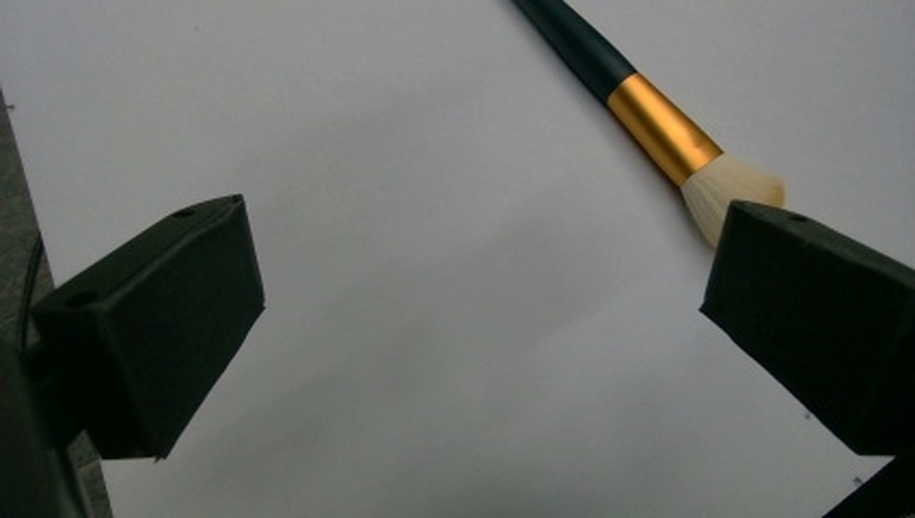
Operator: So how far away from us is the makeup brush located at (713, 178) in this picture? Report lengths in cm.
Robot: roughly 16.9 centimeters
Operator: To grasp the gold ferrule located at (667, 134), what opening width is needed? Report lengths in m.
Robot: roughly 0.019 meters
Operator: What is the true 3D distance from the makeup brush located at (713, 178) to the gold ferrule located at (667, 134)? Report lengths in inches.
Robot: roughly 0.9 inches
